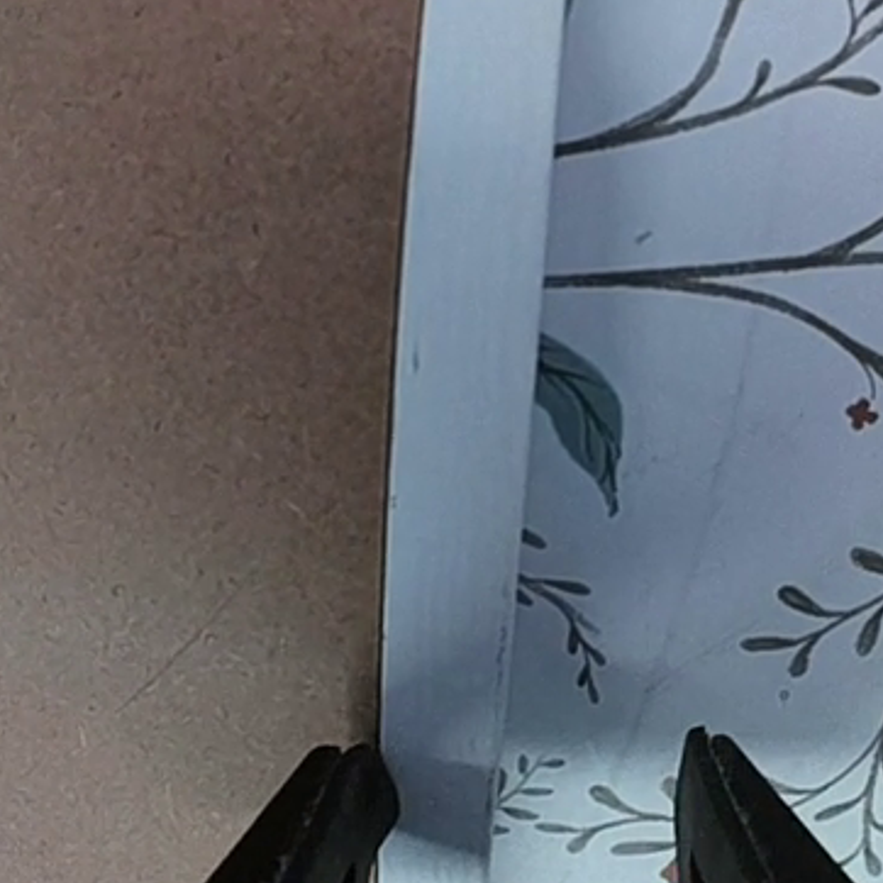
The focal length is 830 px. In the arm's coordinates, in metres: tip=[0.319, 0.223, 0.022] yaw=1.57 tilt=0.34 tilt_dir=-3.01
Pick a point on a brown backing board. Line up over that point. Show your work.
Brown backing board: at (69, 67)
Spot straight below the gripper: (525, 717)
Error right in the picture ~ -0.056 m
Error up in the picture ~ 0.090 m
Picture right, in the arm's axes = (cos(yaw), sin(yaw)) = (cos(1.57), sin(1.57)) = (0.001, 1.000)
Picture up, in the arm's axes = (-sin(yaw), cos(yaw)) = (-1.000, 0.001)
Move = error right * picture right + error up * picture up = -0.056 * (0.001, 1.000) + 0.090 * (-1.000, 0.001) = (-0.090, -0.056) m
Goal = tip + move = (0.319, 0.223) + (-0.090, -0.056) = (0.229, 0.167) m
Length of the move = sqrt((-0.090)**2 + (-0.056)**2) = 0.106 m
Lined up before moving (within 0.02 m)? 0.106 >= 0.02, so no
